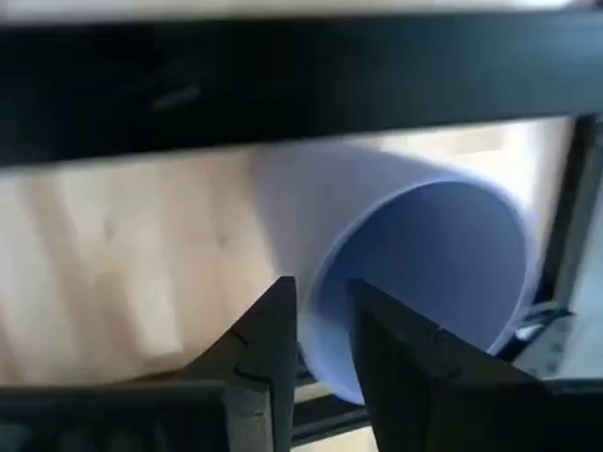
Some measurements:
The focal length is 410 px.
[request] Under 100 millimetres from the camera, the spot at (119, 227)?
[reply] No
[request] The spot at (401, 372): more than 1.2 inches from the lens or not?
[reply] Yes
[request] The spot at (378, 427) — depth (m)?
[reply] The camera is 0.084 metres from the spot at (378, 427).
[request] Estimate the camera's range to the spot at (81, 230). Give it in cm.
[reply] About 20.9 centimetres from the camera.
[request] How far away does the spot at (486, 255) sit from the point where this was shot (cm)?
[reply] Approximately 13.8 centimetres.
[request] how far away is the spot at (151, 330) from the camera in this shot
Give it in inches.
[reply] It's roughly 9.5 inches from the lens.
